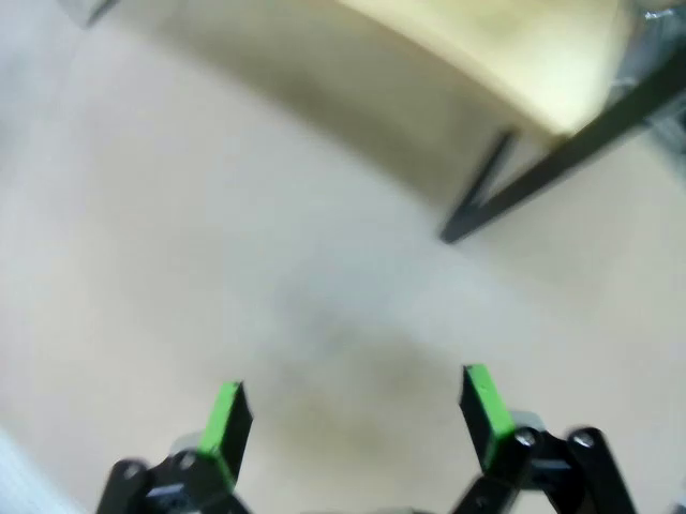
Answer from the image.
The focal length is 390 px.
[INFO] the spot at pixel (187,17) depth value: 28 cm
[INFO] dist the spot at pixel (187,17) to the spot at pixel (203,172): 16 cm
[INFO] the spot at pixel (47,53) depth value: 27 cm
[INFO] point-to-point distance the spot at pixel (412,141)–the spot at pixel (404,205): 5 cm
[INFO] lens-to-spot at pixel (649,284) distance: 26 cm
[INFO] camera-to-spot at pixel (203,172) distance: 26 cm
